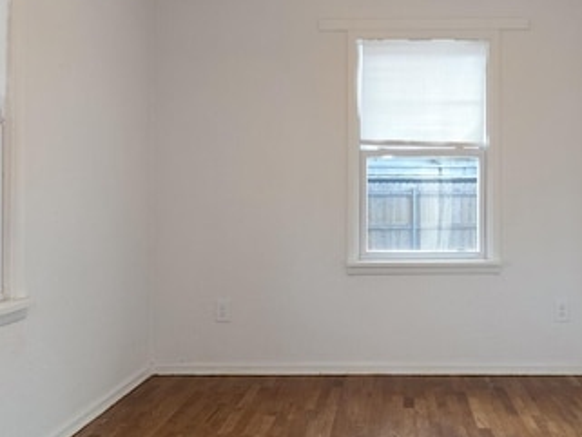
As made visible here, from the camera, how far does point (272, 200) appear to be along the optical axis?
3.86 metres

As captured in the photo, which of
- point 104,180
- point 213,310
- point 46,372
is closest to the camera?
point 46,372

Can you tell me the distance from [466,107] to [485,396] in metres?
1.74

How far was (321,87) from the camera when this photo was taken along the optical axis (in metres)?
3.77

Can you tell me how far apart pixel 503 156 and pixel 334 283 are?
133 cm

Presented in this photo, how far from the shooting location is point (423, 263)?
12.3 feet

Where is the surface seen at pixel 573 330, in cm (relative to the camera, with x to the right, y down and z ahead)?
(177, 71, 365)

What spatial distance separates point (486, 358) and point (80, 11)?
3009 millimetres

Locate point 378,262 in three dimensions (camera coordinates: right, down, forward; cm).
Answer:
(56, 27, 379)

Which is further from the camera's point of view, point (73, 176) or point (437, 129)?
point (437, 129)

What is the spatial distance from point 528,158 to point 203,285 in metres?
2.20

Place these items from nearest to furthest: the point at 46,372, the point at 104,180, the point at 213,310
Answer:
the point at 46,372 → the point at 104,180 → the point at 213,310

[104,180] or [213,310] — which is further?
[213,310]

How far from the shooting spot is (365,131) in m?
3.81

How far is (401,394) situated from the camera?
11.2 feet

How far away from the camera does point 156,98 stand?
393cm

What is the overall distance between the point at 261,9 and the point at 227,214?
131 centimetres

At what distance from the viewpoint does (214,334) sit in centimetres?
394

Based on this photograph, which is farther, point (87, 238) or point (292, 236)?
point (292, 236)

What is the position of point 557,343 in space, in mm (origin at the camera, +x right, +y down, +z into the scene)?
(1672, 786, 3661)

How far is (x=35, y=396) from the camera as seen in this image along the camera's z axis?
275cm

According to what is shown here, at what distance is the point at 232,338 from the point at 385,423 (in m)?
1.27

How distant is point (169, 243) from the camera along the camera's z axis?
397cm
